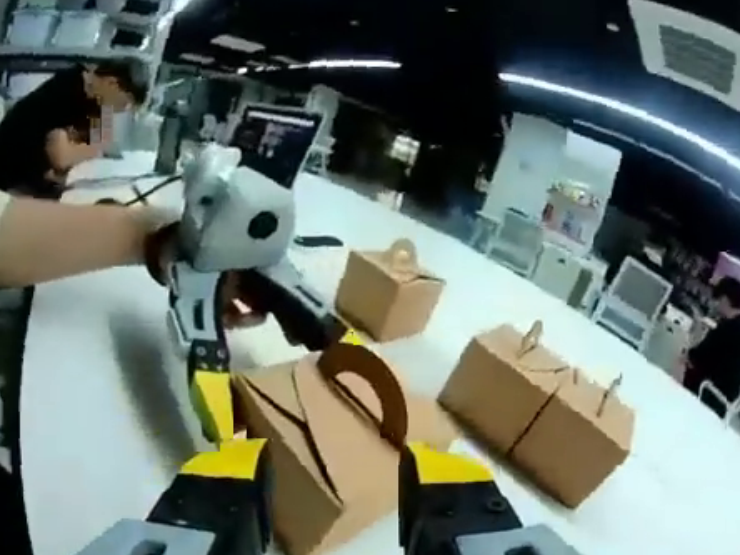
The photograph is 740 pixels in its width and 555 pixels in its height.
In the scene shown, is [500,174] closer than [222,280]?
No

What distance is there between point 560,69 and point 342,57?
3.260 m

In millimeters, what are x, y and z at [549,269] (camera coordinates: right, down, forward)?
(1590, -76, 2831)

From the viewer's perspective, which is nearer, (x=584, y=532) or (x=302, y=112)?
(x=584, y=532)

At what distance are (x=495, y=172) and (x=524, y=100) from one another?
47.19 inches

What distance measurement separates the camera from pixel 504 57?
299.2 cm

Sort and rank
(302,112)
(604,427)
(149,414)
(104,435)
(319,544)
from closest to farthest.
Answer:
(319,544), (104,435), (149,414), (604,427), (302,112)

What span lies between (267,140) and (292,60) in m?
5.032

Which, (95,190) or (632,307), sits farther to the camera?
(632,307)

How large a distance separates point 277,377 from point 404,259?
1.001 feet

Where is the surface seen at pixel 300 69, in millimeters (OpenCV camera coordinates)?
(-998, -3243, 4697)

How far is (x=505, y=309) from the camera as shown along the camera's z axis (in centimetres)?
70.5

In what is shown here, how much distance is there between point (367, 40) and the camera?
374.0 centimetres

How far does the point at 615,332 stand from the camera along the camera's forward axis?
2046 millimetres

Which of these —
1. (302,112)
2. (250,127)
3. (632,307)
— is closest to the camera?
(302,112)

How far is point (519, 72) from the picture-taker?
10.460 ft

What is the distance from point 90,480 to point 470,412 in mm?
327

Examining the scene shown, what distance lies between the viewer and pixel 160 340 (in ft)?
0.932

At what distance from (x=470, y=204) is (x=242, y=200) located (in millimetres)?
5060

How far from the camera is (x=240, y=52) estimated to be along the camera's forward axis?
14.665ft

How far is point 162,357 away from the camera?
0.875ft

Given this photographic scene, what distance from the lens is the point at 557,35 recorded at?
6.894ft

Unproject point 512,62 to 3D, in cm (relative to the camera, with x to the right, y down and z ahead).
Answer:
(157.0, -226.2, 301.1)
